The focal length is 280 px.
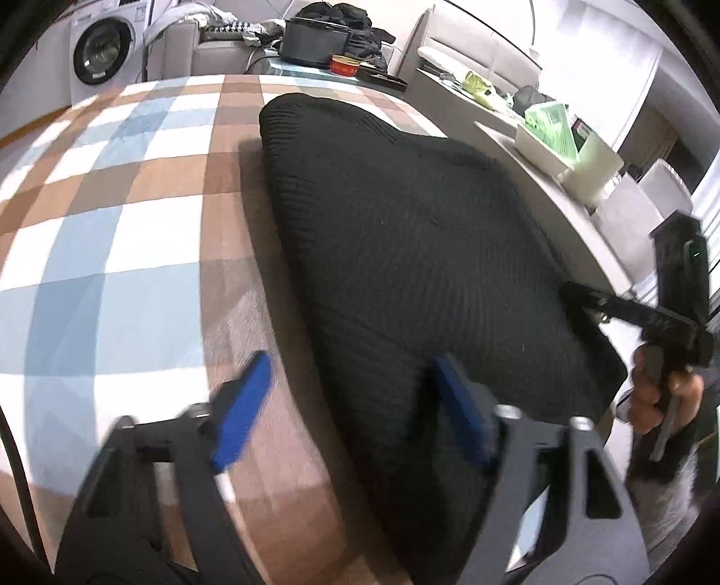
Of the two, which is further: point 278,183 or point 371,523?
point 278,183

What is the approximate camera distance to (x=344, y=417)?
115 mm

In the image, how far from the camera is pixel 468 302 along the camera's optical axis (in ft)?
0.54

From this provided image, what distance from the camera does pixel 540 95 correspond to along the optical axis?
1946mm

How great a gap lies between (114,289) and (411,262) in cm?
18.4

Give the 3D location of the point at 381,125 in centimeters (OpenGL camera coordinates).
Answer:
(3.2, 17.5, -26.4)

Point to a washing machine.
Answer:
[103,51]

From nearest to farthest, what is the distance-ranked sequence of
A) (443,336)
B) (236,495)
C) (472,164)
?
(236,495), (443,336), (472,164)

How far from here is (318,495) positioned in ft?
0.34

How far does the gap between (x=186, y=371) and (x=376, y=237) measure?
5.11 inches

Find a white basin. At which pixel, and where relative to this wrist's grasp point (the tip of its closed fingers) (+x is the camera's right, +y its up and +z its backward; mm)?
(571, 153), offset (385, 273, -205)

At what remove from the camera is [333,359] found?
123 millimetres

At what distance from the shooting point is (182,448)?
57 mm

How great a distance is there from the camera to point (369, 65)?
1.13 meters

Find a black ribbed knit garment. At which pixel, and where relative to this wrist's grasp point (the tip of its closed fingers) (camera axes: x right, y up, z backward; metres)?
[405, 252], offset (0.032, 0.057, -0.038)

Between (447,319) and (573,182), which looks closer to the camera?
(447,319)

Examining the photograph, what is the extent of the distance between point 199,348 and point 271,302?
4.9cm

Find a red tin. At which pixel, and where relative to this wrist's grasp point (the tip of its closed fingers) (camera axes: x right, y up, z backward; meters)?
[344, 64], offset (-0.036, 1.016, -0.810)

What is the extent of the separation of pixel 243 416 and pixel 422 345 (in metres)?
0.09

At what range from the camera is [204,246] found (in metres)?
0.16

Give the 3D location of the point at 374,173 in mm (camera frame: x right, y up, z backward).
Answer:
(17, 90, -207)
